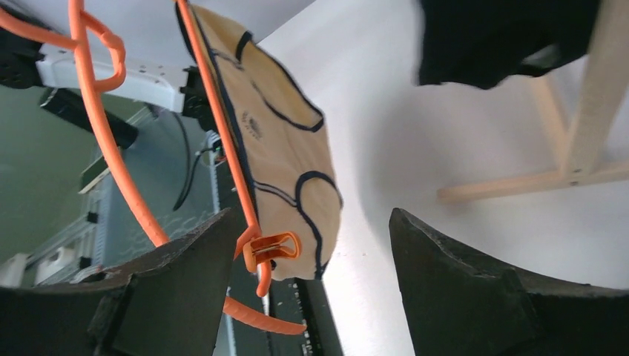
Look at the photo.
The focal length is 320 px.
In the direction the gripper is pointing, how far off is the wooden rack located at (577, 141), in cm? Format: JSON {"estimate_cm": 11.0}
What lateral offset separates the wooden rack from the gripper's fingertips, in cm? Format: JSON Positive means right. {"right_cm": 22.1}
